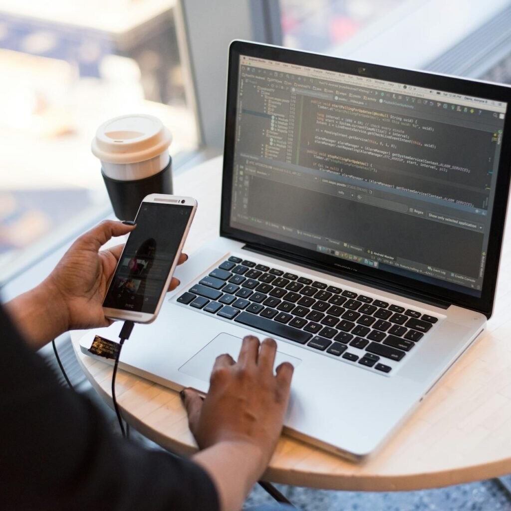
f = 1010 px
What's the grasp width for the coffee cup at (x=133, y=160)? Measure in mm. 98 mm wide.
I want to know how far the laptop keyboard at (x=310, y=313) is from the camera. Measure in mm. 1087 mm from the camera.
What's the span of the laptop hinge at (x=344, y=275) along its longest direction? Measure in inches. Around 9.5 in, longest side.
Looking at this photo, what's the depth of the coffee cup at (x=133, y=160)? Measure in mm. It's roughly 1229 mm from the lens.
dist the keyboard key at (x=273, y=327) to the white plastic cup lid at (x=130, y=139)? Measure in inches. I get 12.7 in.
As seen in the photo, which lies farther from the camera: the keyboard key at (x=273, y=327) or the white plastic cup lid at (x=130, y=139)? The farther one is the white plastic cup lid.
